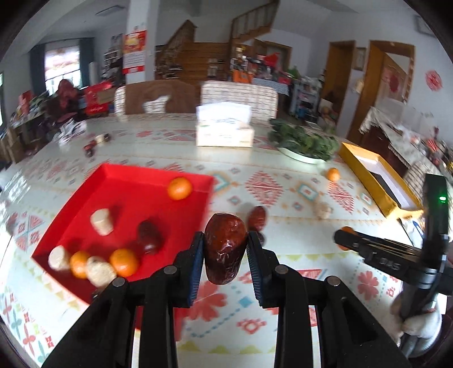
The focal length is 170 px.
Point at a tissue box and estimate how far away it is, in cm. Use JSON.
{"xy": [208, 134], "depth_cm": 40.2}
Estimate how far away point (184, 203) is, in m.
0.272
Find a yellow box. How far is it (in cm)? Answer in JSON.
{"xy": [348, 152], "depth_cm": 44.6}
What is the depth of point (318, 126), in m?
2.980
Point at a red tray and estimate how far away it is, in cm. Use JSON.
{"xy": [134, 194], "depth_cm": 27.4}
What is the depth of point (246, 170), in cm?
36.4
